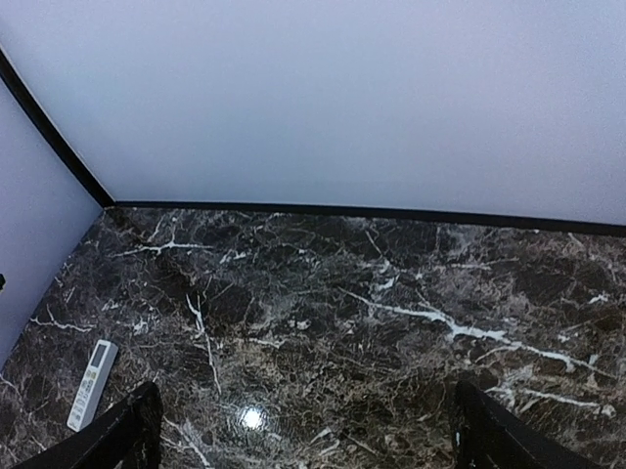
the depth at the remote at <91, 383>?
15.3 in
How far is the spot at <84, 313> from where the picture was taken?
20.5 in
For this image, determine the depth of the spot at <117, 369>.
16.3 in
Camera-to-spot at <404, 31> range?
10.7 in
